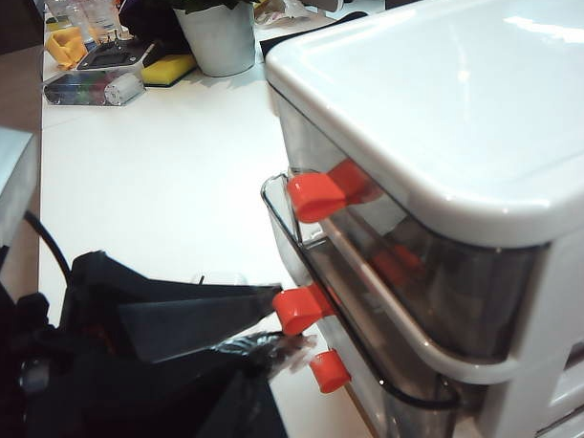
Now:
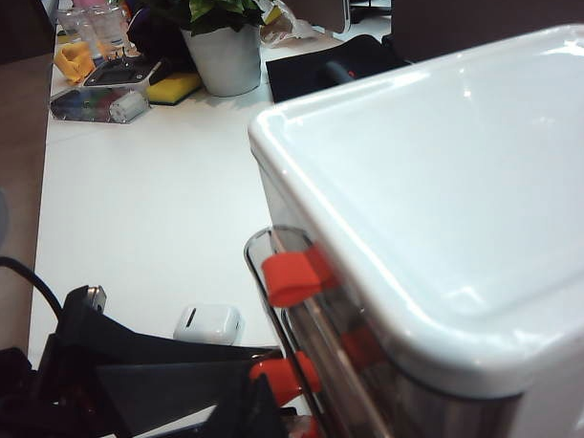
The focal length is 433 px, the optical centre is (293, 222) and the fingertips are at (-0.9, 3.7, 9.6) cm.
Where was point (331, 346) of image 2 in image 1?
[354, 264]
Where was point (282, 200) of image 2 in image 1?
[303, 124]
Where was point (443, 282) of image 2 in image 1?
[461, 163]
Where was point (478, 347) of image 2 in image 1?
[503, 202]
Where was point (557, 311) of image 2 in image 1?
[569, 175]
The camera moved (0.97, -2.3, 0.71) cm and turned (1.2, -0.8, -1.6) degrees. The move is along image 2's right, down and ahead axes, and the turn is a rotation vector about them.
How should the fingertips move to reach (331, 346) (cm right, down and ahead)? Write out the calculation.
In image 1: (354, 264)
Lens distortion: small
Corrected for the turn = (354, 264) rotated by (-1.2, 0.8, 1.6) degrees = (359, 275)
Parallax in y = 275 - 346 = -71 px
Pixels from centre = 275 - 222 = 53 px
Depth = (focal length × move down - pixels from centre × move ahead) / parallax = (433 × (-2.3) - 53 × 0.71) / (-71) = (-995.9 - 37.63) / (-71) = -1033.53 / (-71) = 14.6 cm
Right of the camera = (x - centre x) × depth / focal length = (331 - 293) × 14.6 / 433 = 1.3 cm
Down from the camera = (y - centre y) × depth / focal length = (346 - 222) × 14.6 / 433 = 4.2 cm
From the fingertips = (right, down, depth) - fingertips = (1.3, 4.2, 14.6) - (-0.9, 3.7, 9.6) = (2.2, 0.5, 5.0) cm
If I closed now, would that point be between the fingertips? no
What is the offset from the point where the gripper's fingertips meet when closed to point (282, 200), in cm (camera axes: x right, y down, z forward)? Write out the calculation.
In image 1: (303, 124)
Lens distortion: small
Corrected for the turn = (303, 124) rotated by (-1.2, 0.8, 1.6) degrees = (312, 134)
Parallax in y = 134 - 200 = -66 px
Pixels from centre = 134 - 222 = -88 px
Depth = (focal length × move down - pixels from centre × move ahead) / parallax = (433 × (-2.3) - (-88) × 0.71) / (-66) = (-995.9 - (-62.48)) / (-66) = -933.42 / (-66) = 14.1 cm
Right of the camera = (x - centre x) × depth / focal length = (282 - 293) × 14.1 / 433 = -0.4 cm
Down from the camera = (y - centre y) × depth / focal length = (200 - 222) × 14.1 / 433 = -0.7 cm
From the fingertips = (right, down, depth) - fingertips = (-0.4, -0.7, 14.1) - (-0.9, 3.7, 9.6) = (0.5, -4.4, 4.5) cm
If I closed now, would that point be between the fingertips? no
